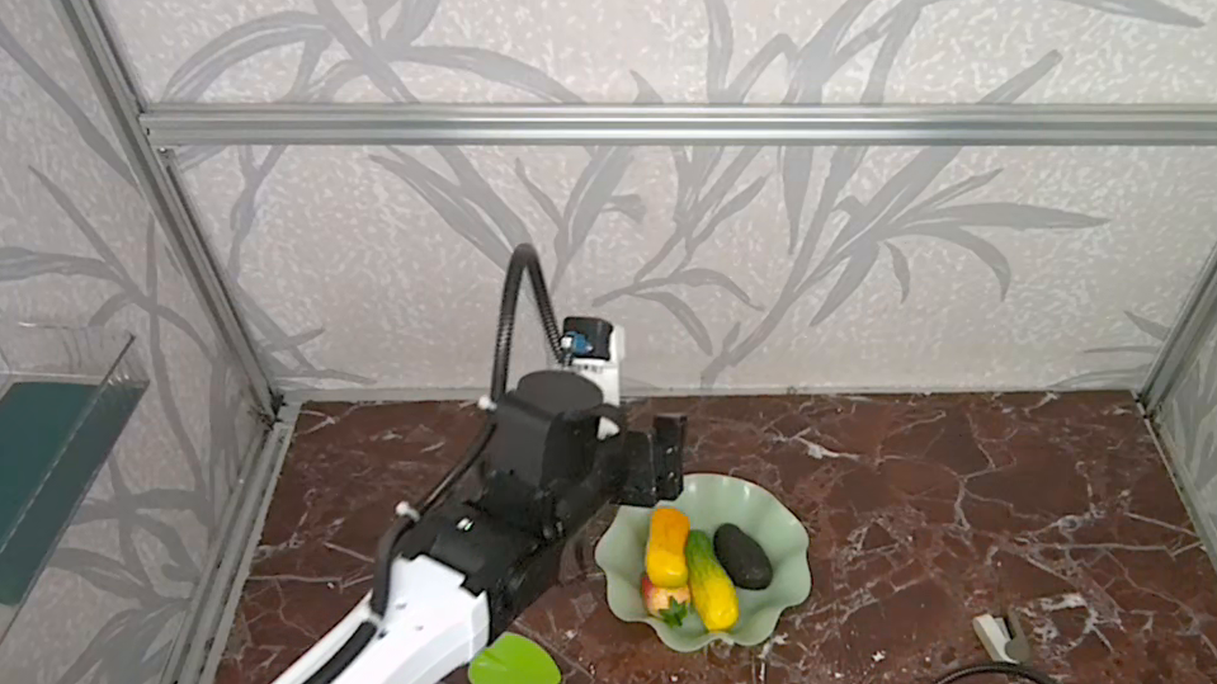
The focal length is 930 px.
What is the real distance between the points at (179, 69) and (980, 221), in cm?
87.3
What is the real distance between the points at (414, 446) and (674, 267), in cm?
40.0
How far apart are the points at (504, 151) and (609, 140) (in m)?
0.115
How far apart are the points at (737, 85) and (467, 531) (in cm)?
60.7
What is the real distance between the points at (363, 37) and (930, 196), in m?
0.625
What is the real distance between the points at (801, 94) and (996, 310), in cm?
40.3
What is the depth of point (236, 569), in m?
1.092
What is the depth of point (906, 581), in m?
1.060
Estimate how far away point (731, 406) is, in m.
1.229
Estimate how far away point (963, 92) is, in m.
0.968
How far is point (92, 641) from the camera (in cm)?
92.4
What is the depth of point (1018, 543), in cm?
109.8
